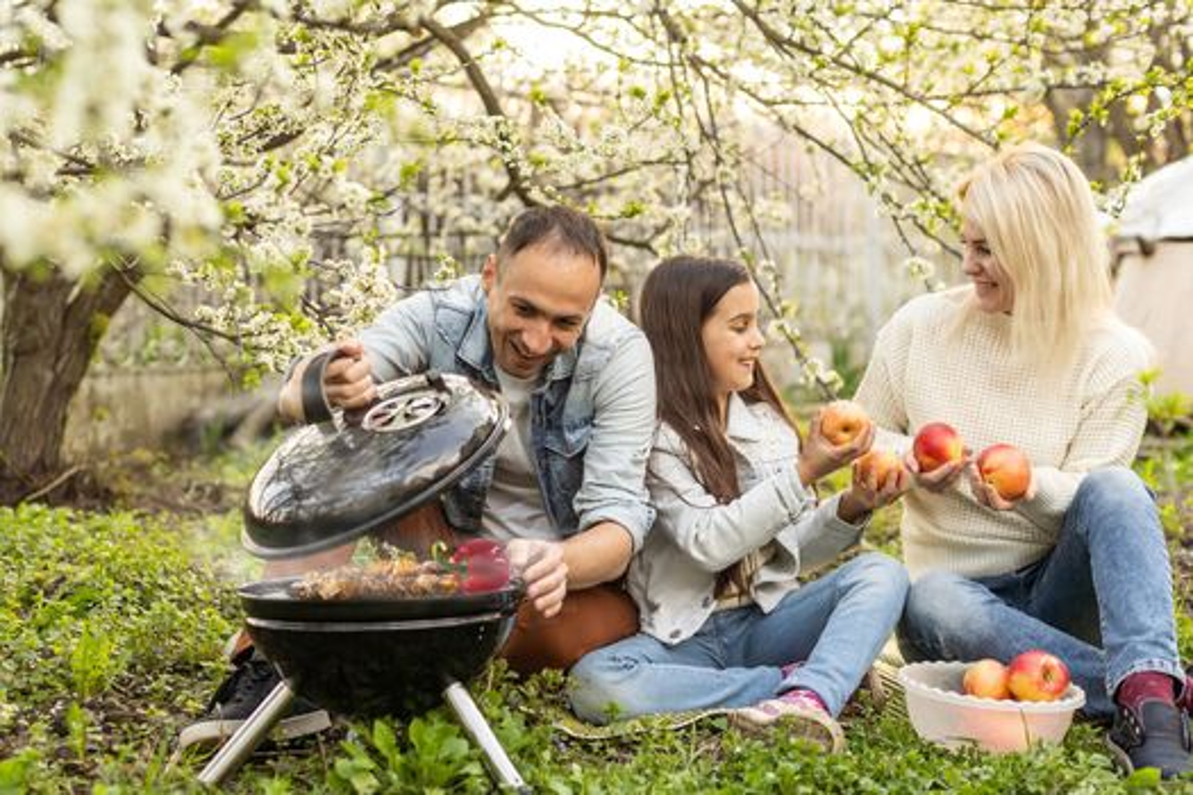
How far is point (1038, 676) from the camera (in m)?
3.561
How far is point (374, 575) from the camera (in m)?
2.883
